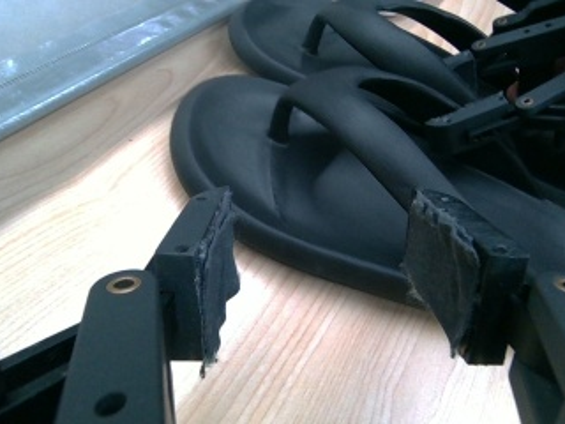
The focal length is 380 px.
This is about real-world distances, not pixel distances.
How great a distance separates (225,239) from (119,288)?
2.9 cm

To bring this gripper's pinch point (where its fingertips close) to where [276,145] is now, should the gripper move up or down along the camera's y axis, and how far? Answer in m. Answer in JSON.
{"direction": "up", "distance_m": 0.038}

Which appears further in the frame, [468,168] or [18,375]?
[468,168]

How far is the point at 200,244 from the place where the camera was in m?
0.077

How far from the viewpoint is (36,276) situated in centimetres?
16.3

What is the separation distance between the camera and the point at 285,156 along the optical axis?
209mm

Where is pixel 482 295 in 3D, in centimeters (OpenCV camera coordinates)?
(3.9, 1.6, 7.5)

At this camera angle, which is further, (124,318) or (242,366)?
(242,366)

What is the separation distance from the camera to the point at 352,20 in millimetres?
230

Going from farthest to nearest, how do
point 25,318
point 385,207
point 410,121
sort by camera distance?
point 410,121
point 385,207
point 25,318

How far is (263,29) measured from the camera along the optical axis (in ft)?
0.892

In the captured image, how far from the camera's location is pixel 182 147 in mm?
199

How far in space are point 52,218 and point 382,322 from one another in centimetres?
16.8

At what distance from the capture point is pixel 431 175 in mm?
174

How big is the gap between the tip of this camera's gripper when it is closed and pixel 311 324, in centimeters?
8.9

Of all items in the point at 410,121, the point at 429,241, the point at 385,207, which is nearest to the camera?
the point at 429,241

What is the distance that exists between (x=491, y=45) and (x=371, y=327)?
0.177 meters

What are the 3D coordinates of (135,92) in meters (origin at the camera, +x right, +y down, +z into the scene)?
(-0.089, -0.072, 0.231)

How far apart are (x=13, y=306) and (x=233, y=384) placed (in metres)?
0.096

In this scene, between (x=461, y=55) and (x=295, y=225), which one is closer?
(x=295, y=225)

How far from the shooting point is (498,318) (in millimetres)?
76

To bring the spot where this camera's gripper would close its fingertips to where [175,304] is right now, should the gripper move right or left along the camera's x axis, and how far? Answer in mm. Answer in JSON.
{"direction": "left", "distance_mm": 31}

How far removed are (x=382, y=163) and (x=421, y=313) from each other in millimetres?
85

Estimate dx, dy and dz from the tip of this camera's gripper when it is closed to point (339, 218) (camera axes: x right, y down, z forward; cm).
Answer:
(1.9, 0.1, 8.5)

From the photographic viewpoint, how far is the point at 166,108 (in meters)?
0.230

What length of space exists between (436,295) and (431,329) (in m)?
0.122

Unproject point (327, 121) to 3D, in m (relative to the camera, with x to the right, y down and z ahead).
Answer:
(0.021, -0.043, 0.181)
